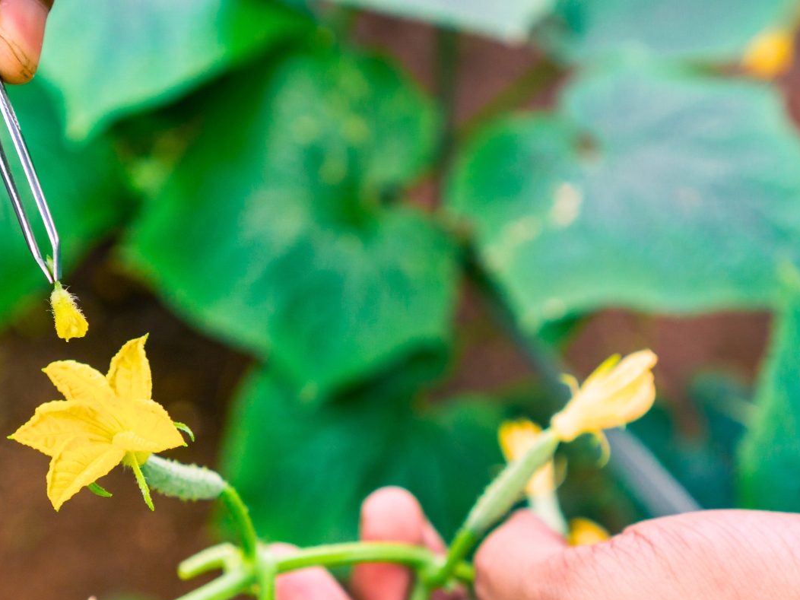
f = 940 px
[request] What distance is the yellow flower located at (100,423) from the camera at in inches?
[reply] 10.3 inches
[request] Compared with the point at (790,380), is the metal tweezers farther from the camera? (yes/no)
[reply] No
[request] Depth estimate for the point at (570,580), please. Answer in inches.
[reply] 12.7 inches
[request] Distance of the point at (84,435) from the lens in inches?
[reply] 10.3 inches
